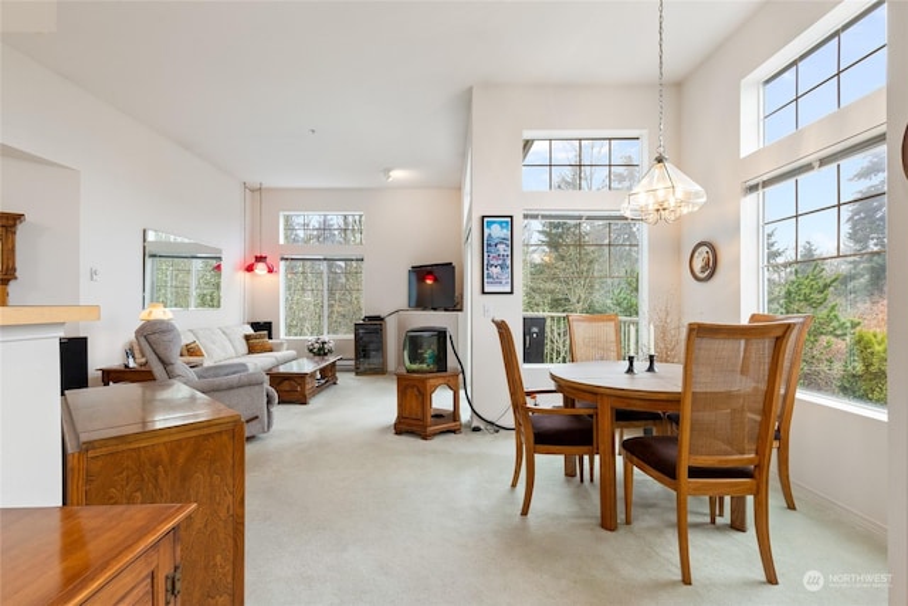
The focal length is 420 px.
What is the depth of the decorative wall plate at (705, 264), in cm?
357.6
